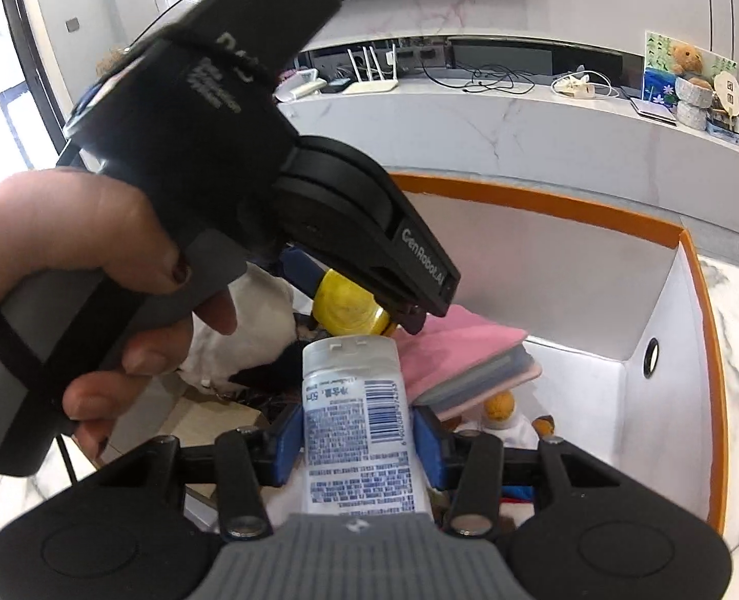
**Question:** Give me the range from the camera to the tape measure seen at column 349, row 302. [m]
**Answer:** 0.211

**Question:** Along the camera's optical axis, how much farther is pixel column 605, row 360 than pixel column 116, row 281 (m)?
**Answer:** 0.129

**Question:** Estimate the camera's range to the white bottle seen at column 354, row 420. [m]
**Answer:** 0.117

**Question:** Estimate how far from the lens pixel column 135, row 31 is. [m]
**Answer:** 1.618

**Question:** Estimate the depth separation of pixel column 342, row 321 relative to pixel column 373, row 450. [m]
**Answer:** 0.100

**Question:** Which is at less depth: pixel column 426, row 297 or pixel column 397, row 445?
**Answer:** pixel column 397, row 445

